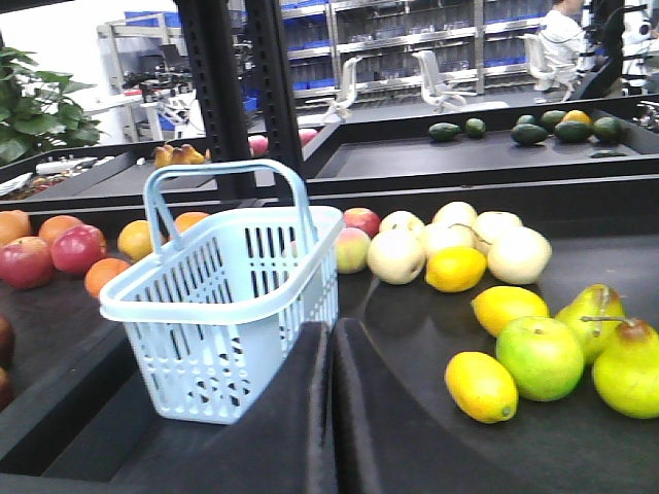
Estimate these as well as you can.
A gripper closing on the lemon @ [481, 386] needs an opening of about 6cm.
